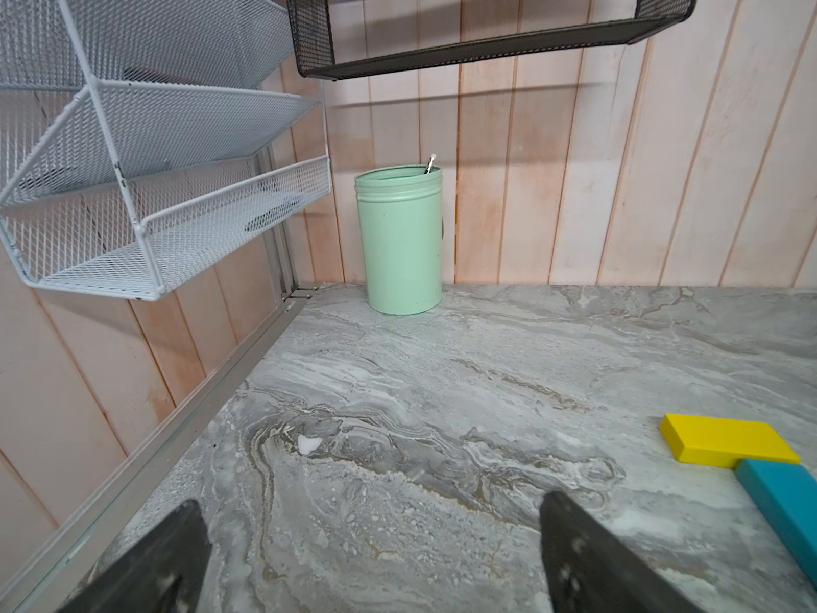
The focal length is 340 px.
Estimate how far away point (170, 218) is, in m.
0.23
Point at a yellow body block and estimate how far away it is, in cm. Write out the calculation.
Position in the image: (706, 441)
Edge pixels: (727, 467), (732, 420)
Size in the image = sqrt((732 - 727)**2 + (467 - 420)**2) = 47 px
True size ~ 3.3 cm
Distance from the camera = focal length * true size / size in the image = 340 * 3.3 / 47 = 23.9 cm
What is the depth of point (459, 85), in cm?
44.0
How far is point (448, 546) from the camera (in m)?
0.21
